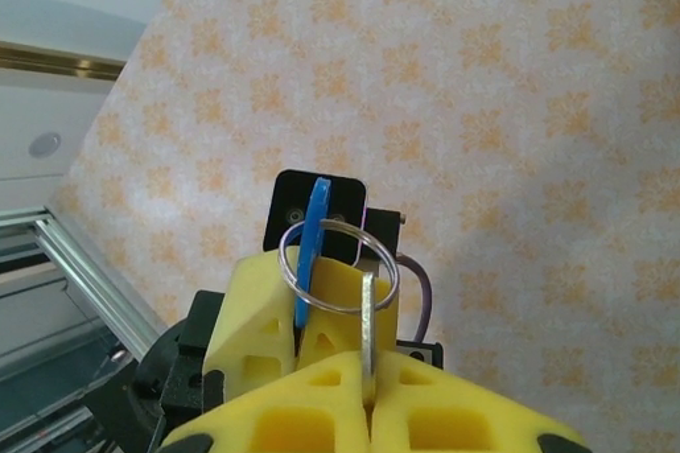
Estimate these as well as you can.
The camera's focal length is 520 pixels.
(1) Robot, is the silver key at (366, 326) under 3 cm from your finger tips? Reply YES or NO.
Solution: YES
